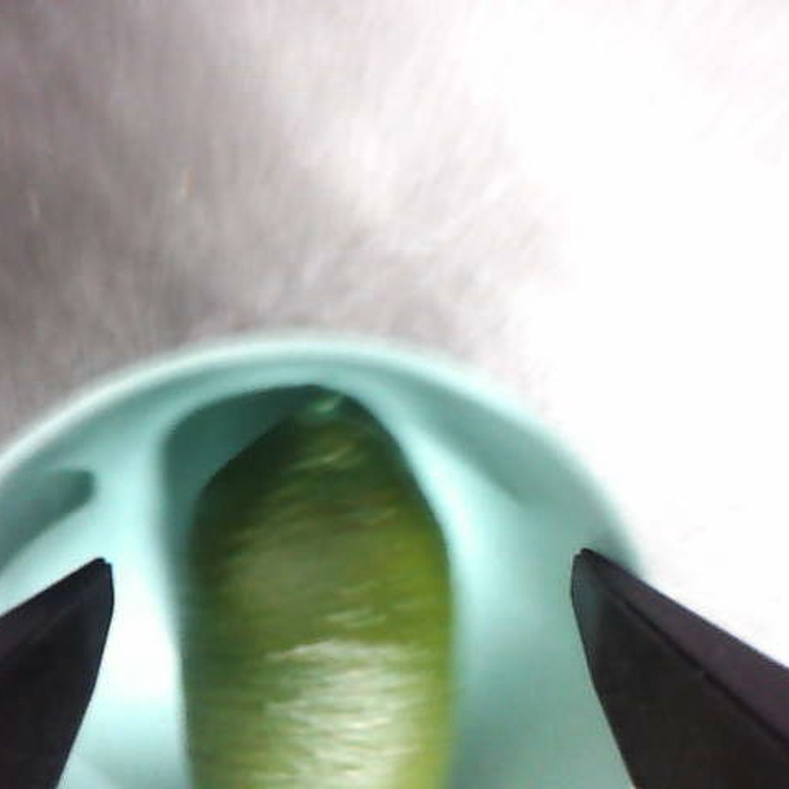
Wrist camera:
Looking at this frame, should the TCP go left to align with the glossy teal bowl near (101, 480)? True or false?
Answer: True
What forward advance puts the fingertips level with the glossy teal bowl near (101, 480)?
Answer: 3.4 cm
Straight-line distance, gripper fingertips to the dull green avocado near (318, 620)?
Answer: 1.1 cm
